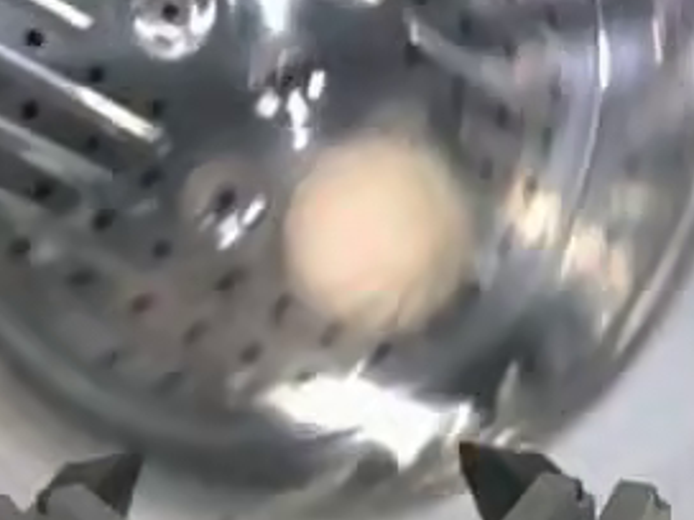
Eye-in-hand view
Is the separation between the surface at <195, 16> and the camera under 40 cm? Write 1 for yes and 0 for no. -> 1
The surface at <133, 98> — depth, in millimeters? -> 319 mm
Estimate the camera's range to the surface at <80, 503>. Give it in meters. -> 0.165 m
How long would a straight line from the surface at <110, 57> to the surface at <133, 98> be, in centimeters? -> 1.7 cm
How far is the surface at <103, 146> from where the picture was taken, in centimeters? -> 31.6 cm
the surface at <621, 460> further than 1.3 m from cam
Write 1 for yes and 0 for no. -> 0
